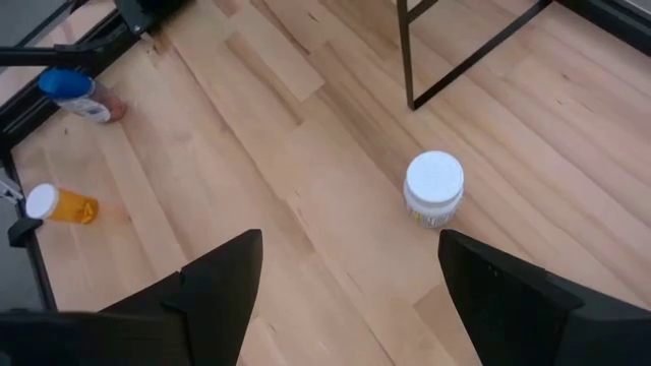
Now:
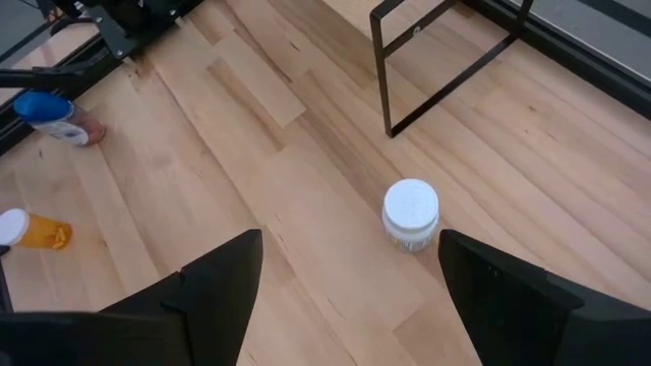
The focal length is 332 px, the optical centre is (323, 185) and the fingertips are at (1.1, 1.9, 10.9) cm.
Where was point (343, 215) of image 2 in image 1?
[363, 189]
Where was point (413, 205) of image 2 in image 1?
[437, 179]
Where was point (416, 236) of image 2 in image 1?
[439, 211]
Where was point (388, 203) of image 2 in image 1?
[410, 177]
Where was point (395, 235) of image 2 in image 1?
[416, 209]
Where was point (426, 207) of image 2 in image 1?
[450, 180]
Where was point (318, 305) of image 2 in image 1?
[338, 279]
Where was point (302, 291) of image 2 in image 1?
[322, 265]
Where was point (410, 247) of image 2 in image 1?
[432, 222]
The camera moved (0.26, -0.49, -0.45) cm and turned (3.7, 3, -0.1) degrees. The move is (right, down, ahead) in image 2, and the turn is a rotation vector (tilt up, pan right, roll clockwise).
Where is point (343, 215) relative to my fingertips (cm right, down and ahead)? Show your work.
Match in image 1: (363, 189)
Lens distortion: small
Corrected for the turn = (363, 189) rotated by (-3.7, -3, 0.1) degrees = (346, 210)
Shift in y = 210 - 215 = -5 px, too small to triangulate
Depth by eye ≈ 37.7 cm
Right of the camera = (x - centre x) * depth / focal length = (343 - 323) * 37.7 / 332 = 2.3 cm
Down from the camera = (y - centre y) * depth / focal length = (215 - 185) * 37.7 / 332 = 3.4 cm
Offset = (right, down, depth) - fingertips = (2.3, 3.4, 37.7) - (1.1, 1.9, 10.9) = (1.2, 1.5, 26.8) cm
Is that point where the fingertips would close? no
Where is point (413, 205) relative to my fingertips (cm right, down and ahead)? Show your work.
Match in image 1: (437, 179)
Lens distortion: small
Corrected for the turn = (437, 179) rotated by (-3.7, -3, 0.1) degrees = (418, 201)
Shift in x = 418 - 413 = 5 px, too small to triangulate
Depth by eye ≈ 26.8 cm
Right of the camera = (x - centre x) * depth / focal length = (413 - 323) * 26.8 / 332 = 7.3 cm
Down from the camera = (y - centre y) * depth / focal length = (205 - 185) * 26.8 / 332 = 1.6 cm
Offset = (right, down, depth) - fingertips = (7.3, 1.6, 26.8) - (1.1, 1.9, 10.9) = (6.2, -0.3, 15.9) cm
Is that point where the fingertips would close? no
